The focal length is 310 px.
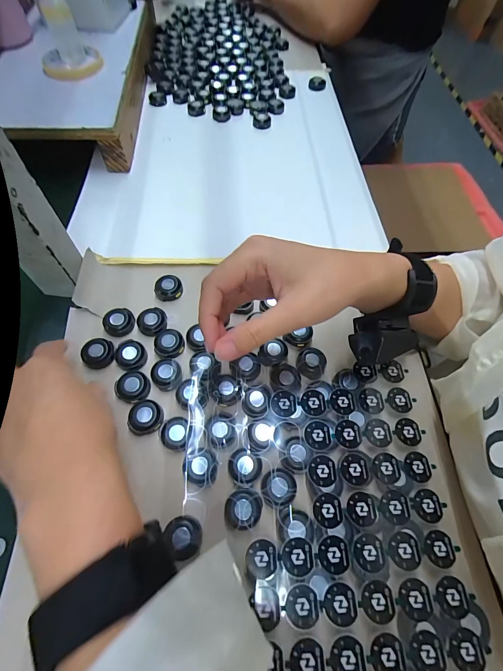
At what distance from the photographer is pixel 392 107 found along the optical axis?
2.530 feet

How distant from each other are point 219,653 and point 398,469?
0.635ft

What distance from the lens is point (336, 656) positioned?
0.683 feet

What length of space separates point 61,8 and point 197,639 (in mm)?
687

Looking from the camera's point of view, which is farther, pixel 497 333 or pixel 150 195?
pixel 150 195

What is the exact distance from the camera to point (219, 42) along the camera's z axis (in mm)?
626

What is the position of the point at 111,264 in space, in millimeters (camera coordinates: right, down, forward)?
(-162, -82, 359)

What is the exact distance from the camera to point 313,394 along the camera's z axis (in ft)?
0.95

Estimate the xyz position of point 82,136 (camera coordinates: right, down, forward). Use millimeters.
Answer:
(-216, -255, 398)

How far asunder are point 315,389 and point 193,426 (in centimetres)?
11.6

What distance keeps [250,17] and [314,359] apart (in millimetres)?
789

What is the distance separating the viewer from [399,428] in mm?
276

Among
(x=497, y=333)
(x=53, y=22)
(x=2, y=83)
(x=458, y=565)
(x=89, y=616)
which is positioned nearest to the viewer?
(x=89, y=616)

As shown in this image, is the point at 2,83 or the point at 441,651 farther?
the point at 2,83

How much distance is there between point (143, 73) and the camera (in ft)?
1.75

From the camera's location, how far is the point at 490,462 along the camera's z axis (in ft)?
0.72

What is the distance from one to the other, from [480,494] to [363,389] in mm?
112

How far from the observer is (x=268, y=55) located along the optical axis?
0.60 m

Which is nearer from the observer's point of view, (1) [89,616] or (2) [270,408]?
(1) [89,616]

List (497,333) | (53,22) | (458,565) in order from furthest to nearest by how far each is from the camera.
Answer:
1. (53,22)
2. (458,565)
3. (497,333)

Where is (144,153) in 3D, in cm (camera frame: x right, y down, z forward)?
(-18.9, -32.4, 55.3)

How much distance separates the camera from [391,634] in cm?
21.4

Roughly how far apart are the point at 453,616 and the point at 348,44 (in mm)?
944
